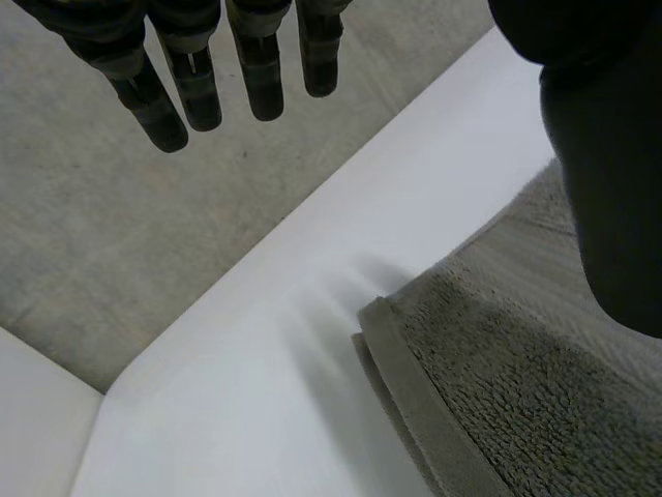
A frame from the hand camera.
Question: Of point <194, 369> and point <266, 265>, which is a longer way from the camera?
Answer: That's point <266, 265>.

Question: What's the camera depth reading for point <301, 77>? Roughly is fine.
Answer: 21 inches or so.

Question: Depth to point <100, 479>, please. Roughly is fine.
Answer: About 14 inches.

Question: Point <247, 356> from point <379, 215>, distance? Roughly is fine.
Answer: It comes to 7 inches.

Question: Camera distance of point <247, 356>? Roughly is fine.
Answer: Its depth is about 14 inches.

